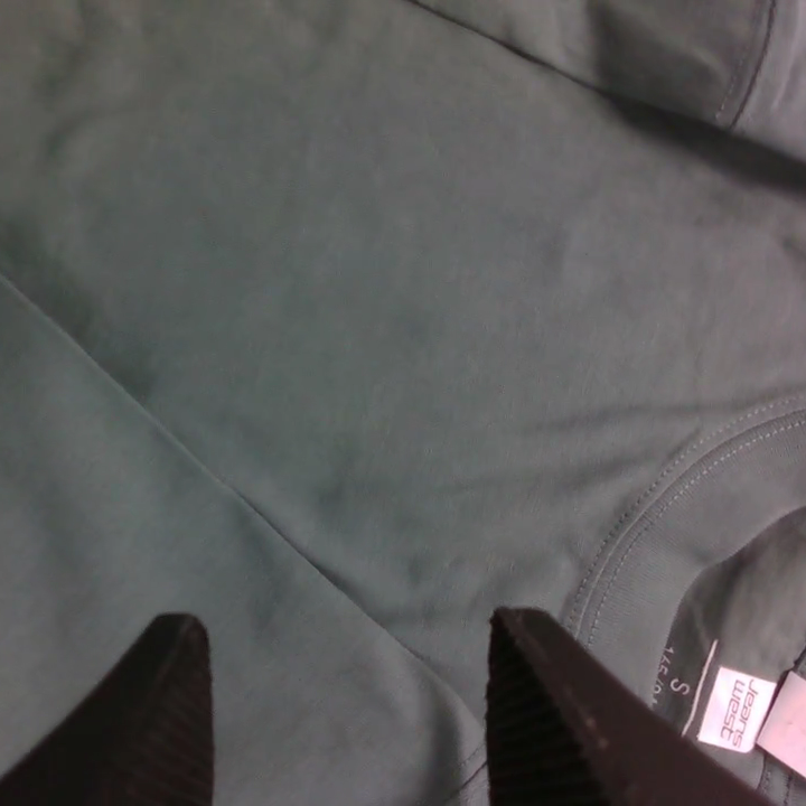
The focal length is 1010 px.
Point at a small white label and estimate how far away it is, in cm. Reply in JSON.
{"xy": [739, 701], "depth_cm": 25.5}
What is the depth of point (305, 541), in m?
0.269
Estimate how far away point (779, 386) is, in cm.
28.0
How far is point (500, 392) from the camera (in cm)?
27.6
